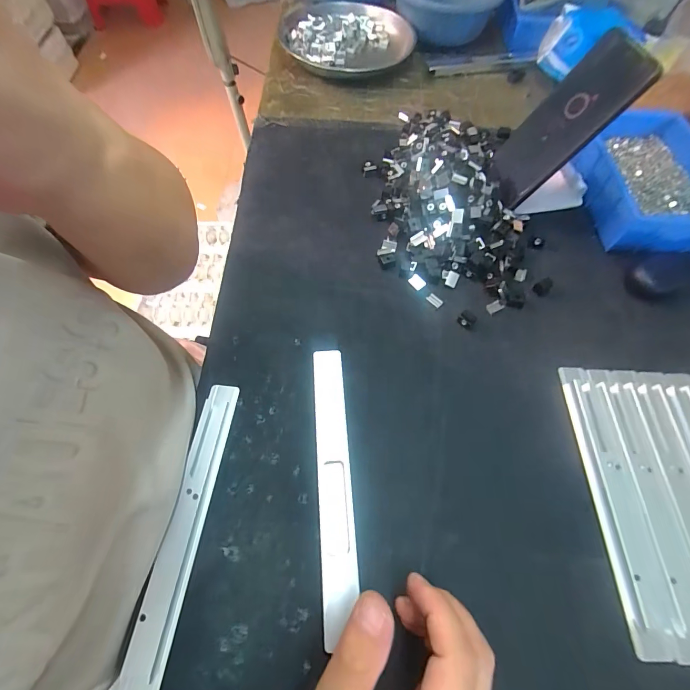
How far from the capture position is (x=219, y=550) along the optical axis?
26.8 centimetres

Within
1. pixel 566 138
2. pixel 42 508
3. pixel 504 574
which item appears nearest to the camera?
pixel 42 508

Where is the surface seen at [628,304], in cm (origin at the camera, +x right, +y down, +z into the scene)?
(30.2, -4.3, 37.1)

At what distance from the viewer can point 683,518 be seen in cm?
27.2

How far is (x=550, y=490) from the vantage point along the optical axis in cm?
29.2

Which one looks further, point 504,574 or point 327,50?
point 327,50

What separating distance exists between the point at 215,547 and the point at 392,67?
703mm

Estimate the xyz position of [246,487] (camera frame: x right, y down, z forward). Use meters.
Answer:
(-0.080, 0.116, 0.290)

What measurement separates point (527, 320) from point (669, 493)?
0.601 feet

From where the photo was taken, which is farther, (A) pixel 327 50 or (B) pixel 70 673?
(A) pixel 327 50

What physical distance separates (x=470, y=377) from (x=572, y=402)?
9.3cm

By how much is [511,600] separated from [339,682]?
0.151 metres

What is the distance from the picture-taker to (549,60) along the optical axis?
57.0 cm

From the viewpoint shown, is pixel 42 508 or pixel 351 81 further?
pixel 351 81

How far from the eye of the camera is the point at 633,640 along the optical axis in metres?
0.246

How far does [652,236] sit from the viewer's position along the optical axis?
15.22 inches

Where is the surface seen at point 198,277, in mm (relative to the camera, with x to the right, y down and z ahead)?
(-516, -238, 1247)

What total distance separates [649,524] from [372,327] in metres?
0.274

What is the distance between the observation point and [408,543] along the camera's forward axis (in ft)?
0.888

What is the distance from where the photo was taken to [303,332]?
0.356 m

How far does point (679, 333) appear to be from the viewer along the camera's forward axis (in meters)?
0.356

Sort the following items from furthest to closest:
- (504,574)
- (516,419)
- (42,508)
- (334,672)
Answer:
(516,419) → (504,574) → (42,508) → (334,672)

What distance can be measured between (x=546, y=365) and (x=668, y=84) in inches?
18.61
